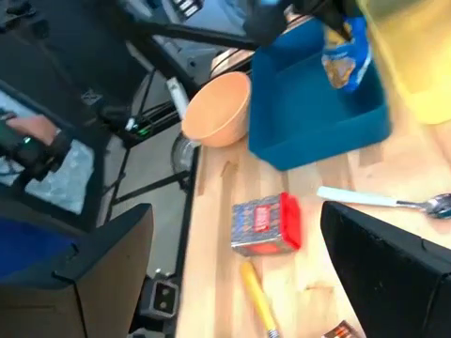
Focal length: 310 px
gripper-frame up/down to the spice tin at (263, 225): down by 15 cm
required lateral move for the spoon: right
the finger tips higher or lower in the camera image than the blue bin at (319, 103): lower
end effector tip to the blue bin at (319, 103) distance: 43 cm
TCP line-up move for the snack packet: right by 15 cm, up by 6 cm
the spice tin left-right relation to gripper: right
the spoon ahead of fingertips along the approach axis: 17 cm
